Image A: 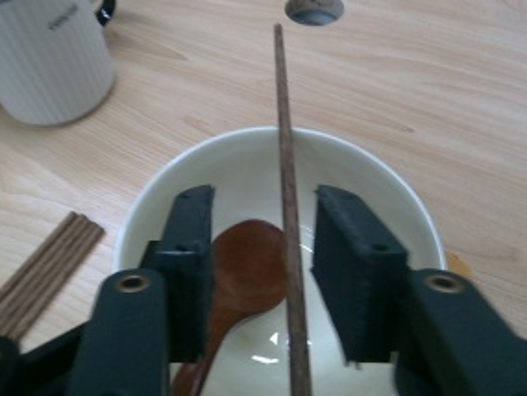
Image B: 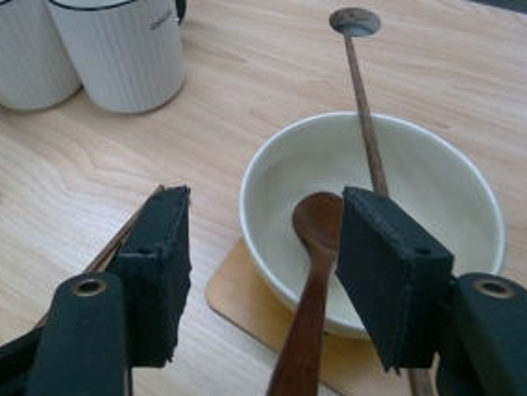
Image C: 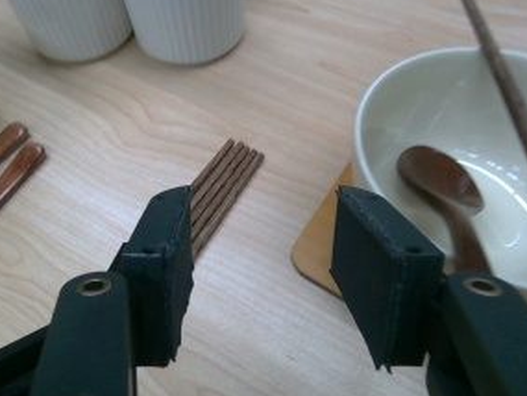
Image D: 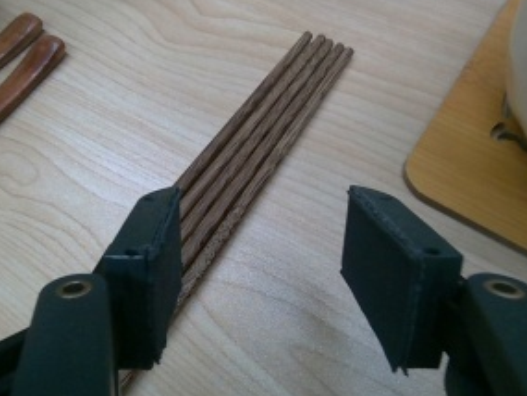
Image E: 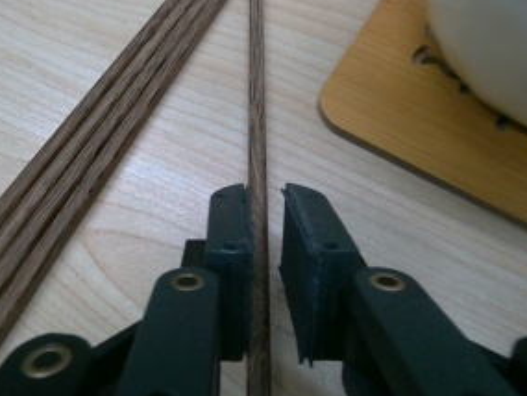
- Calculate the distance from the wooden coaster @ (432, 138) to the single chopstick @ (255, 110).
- Just about 59mm.
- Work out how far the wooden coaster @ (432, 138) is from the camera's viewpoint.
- Its depth is about 138mm.
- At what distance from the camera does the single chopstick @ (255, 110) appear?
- 142mm from the camera.
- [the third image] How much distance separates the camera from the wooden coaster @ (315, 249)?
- 214mm or so.
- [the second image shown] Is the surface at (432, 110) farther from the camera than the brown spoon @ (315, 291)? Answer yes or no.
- yes
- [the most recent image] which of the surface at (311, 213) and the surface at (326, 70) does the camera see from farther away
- The surface at (326, 70) sits farther back.
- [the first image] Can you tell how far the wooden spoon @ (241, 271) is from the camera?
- Close to 185mm.
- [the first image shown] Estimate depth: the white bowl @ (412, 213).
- Depth: 161mm.
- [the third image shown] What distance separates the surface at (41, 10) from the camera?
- Looks like 252mm.
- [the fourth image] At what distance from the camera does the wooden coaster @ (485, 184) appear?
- Roughly 156mm.
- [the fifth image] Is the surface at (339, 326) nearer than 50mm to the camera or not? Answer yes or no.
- no
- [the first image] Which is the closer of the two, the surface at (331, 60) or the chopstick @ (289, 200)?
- The chopstick @ (289, 200), by the look of it.
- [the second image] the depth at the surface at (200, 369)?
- Roughly 215mm.
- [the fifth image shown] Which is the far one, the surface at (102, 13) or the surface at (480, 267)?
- That would be the surface at (102, 13).
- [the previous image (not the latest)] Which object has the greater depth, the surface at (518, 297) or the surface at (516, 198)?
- The more distant is the surface at (516, 198).
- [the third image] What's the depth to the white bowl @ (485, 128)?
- It's about 219mm away.
